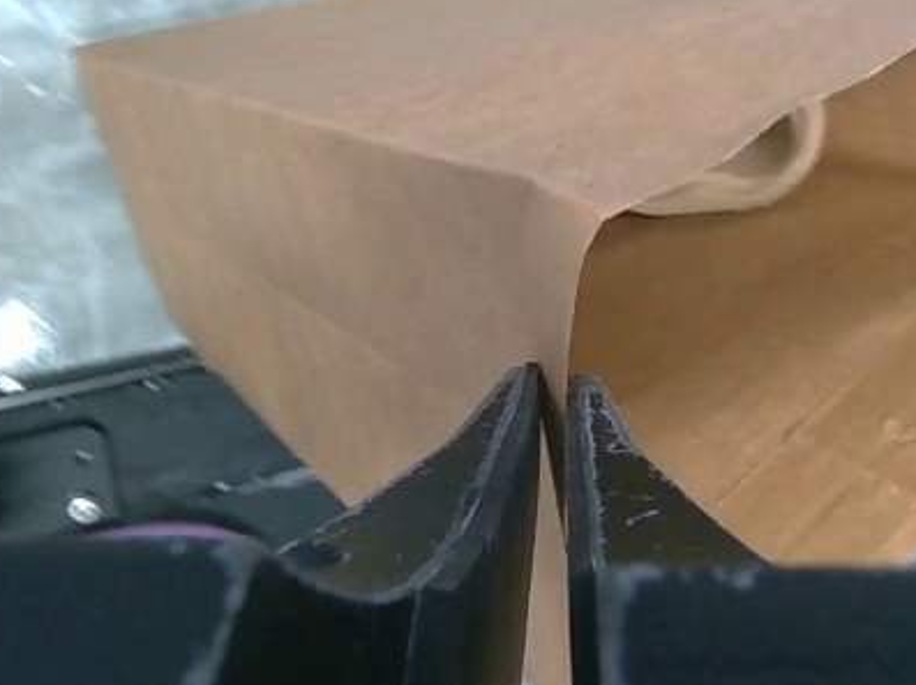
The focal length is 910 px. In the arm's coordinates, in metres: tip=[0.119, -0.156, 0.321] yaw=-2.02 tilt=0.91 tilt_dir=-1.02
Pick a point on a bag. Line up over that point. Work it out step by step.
Bag: pixel (379, 178)
Spot straight below the gripper: (478, 357)
Error right in the picture: about -0.015 m
Error up in the picture: about 0.033 m
Picture right, in the arm's axes = (cos(yaw), sin(yaw)) = (cos(-2.02), sin(-2.02)) = (-0.434, -0.901)
Picture up, in the arm's axes = (-sin(yaw), cos(yaw)) = (0.901, -0.434)
Move = error right * picture right + error up * picture up = -0.015 * (-0.434, -0.901) + 0.033 * (0.901, -0.434) = (0.036, -0.001) m
Target = tip + move = (0.119, -0.156) + (0.036, -0.001) = (0.155, -0.157) m
Distance to move = sqrt(0.036^2 + (-0.001)^2) = 0.036 m
Already lined up (within 0.02 m)? 0.036 >= 0.02, so no
